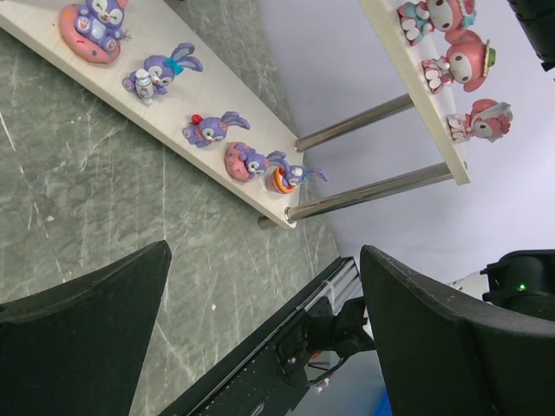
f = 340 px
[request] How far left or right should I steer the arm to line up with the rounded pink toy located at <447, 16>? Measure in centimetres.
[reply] 14.7 cm right, roughly.
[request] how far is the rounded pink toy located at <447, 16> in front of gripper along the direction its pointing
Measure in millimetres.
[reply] Around 226 mm forward.
